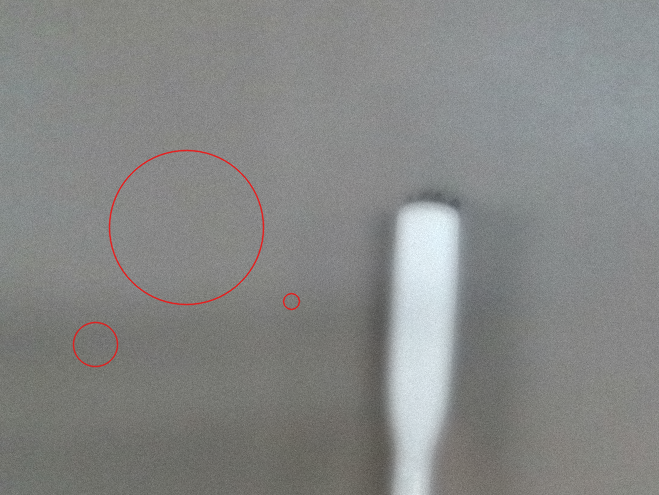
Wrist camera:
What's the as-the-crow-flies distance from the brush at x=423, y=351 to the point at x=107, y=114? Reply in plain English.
distance from the brush at x=423, y=351 to the point at x=107, y=114 is roughly 25.9 cm

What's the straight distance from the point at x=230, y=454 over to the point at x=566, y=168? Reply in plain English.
The distance separating the point at x=230, y=454 and the point at x=566, y=168 is roughly 29.3 cm.

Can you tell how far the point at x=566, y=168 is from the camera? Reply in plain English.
Relative to the camera, the point at x=566, y=168 sits at a depth of 58.8 cm.

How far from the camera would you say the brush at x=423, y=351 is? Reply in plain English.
The z-distance from the camera to the brush at x=423, y=351 is 55.7 cm.

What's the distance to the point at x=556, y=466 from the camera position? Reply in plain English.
The depth of the point at x=556, y=466 is 60.1 cm.

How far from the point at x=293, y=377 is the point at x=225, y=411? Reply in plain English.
The estimated distance from the point at x=293, y=377 to the point at x=225, y=411 is 5.2 cm.

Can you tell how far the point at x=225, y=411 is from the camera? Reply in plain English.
The photo places the point at x=225, y=411 at a depth of 63.6 cm.

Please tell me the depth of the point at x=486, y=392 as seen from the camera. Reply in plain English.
Along the camera's viewing axis, the point at x=486, y=392 is 60.6 cm out.

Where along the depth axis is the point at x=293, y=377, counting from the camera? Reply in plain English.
In camera coordinates, the point at x=293, y=377 has a depth of 62.7 cm.

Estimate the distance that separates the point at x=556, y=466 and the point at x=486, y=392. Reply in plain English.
The distance of the point at x=556, y=466 from the point at x=486, y=392 is about 6.9 cm.

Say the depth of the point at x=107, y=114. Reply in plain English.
Measured from the camera, the point at x=107, y=114 is 63.5 cm away.

